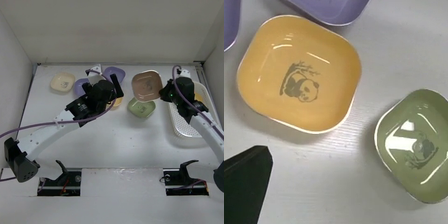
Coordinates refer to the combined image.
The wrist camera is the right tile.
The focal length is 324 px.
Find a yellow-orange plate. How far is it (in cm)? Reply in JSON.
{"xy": [298, 73], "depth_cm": 43.2}
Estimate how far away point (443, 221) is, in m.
0.460
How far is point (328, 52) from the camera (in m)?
0.443
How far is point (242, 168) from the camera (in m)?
0.121
